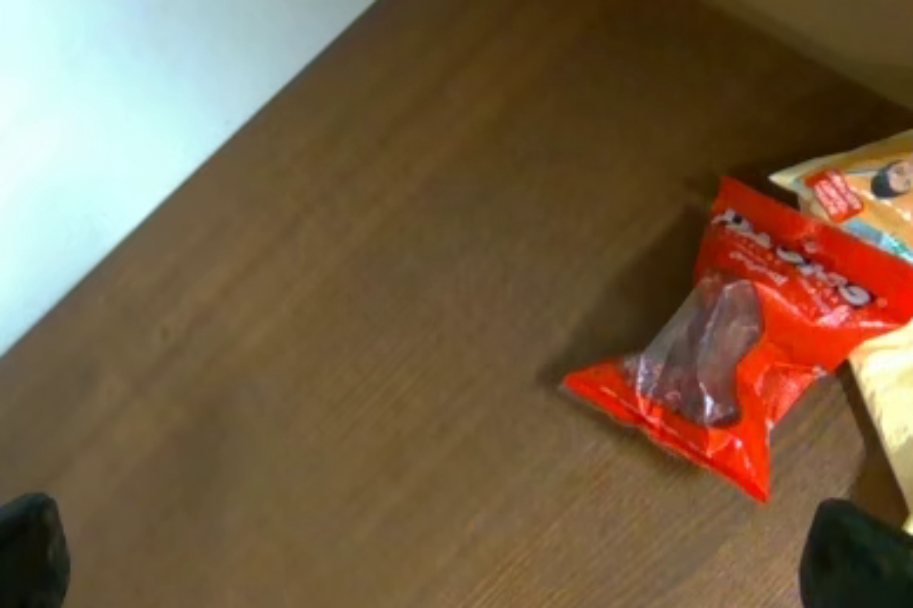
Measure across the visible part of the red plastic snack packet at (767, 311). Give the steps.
Real size ≈ 13.4 cm
Edge pixels: (663, 444), (835, 227)
Size in pixels = sqrt((835 - 663)^2 + (444 - 227)^2) = 277 px
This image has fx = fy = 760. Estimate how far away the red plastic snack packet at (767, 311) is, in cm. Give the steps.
Depth = focal length * real size / size in pixels = 760 * 13.4 / 277 = 36.8 cm
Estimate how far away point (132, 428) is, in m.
0.491
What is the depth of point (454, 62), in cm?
54.1
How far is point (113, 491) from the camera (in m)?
0.476
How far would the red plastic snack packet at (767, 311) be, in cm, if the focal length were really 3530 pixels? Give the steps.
Depth = focal length * real size / size in pixels = 3530 * 13.4 / 277 = 170.8 cm
